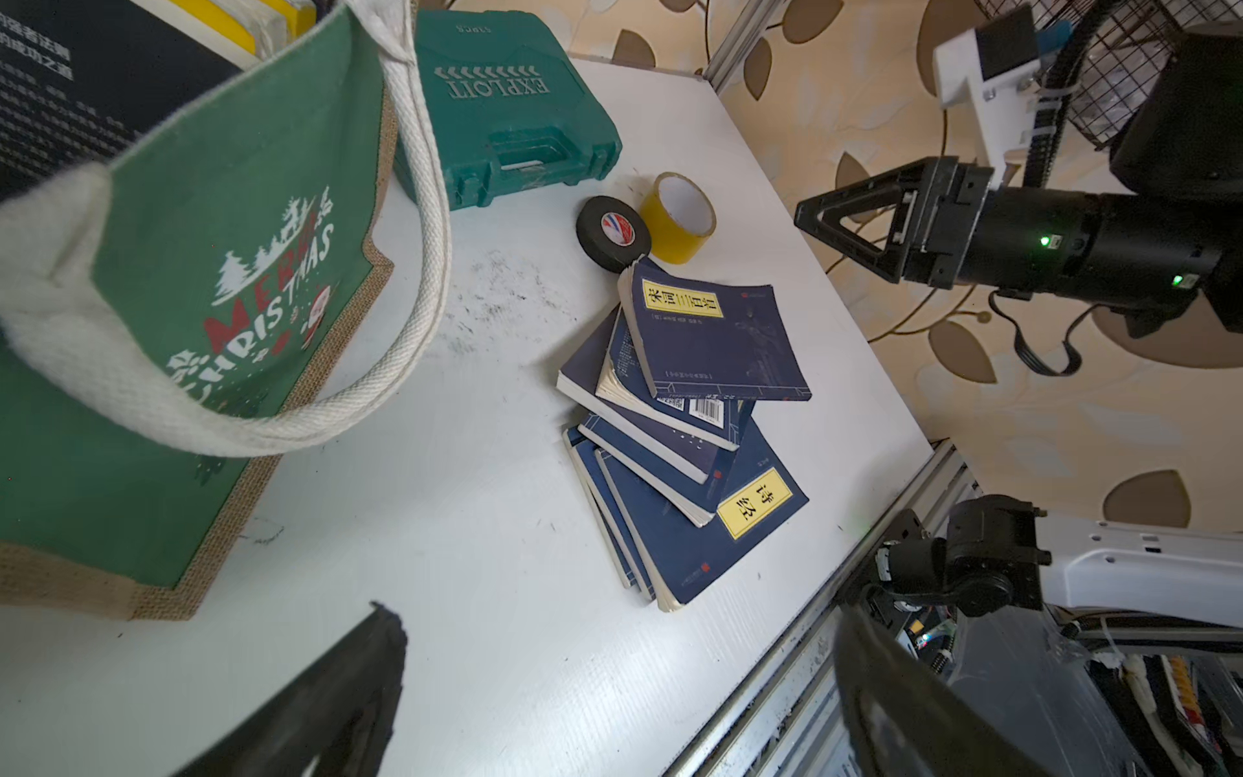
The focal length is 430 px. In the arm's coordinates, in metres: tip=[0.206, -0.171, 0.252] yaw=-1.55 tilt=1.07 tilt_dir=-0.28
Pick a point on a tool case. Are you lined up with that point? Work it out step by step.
Tool case: pixel (524, 127)
Spot straight below the gripper: (441, 649)
Offset right in the picture ≈ -0.014 m (measured in the arm's xy plane; from this camera angle, the point appears right of the landing spot)
Offset up in the picture ≈ 0.416 m
Picture right, in the arm's axes = (cos(yaw), sin(yaw)) = (cos(-1.55), sin(-1.55)) = (0.021, -1.000)
Picture up, in the arm's axes = (-sin(yaw), cos(yaw)) = (1.000, 0.021)
Move = offset right · picture right + offset up · picture up = -0.014 · (0.021, -1.000) + 0.416 · (1.000, 0.021) = (0.416, 0.023) m
Target = tip + move = (0.206, -0.171) + (0.416, 0.023) = (0.622, -0.148) m
Distance to move = √(0.416² + 0.023²) = 0.417 m
Lined up (within 0.02 m)? 0.417 ≥ 0.02, so no
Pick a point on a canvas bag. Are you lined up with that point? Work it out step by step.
Canvas bag: pixel (196, 270)
Spot straight below the gripper: (441, 649)
Offset right in the picture ≈ -0.120 m
Offset up in the picture ≈ 0.094 m
Picture right, in the arm's axes = (cos(yaw), sin(yaw)) = (cos(-1.55), sin(-1.55)) = (0.021, -1.000)
Picture up, in the arm's axes = (-sin(yaw), cos(yaw)) = (1.000, 0.021)
Move = offset right · picture right + offset up · picture up = -0.120 · (0.021, -1.000) + 0.094 · (1.000, 0.021) = (0.091, 0.122) m
Target = tip + move = (0.206, -0.171) + (0.091, 0.122) = (0.297, -0.049) m
Distance to move = √(0.091² + 0.122²) = 0.152 m
Lined up (within 0.02 m)? 0.152 ≥ 0.02, so no
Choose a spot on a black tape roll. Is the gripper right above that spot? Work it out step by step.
Black tape roll: pixel (615, 238)
Spot straight below the gripper: (441, 649)
Offset right in the picture ≈ 0.104 m
Offset up in the picture ≈ 0.367 m
Picture right, in the arm's axes = (cos(yaw), sin(yaw)) = (cos(-1.55), sin(-1.55)) = (0.021, -1.000)
Picture up, in the arm's axes = (-sin(yaw), cos(yaw)) = (1.000, 0.021)
Move = offset right · picture right + offset up · picture up = 0.104 · (0.021, -1.000) + 0.367 · (1.000, 0.021) = (0.369, -0.096) m
Target = tip + move = (0.206, -0.171) + (0.369, -0.096) = (0.575, -0.267) m
Distance to move = √(0.369² + (-0.096)²) = 0.381 m
Lined up (within 0.02 m)? 0.381 ≥ 0.02, so no
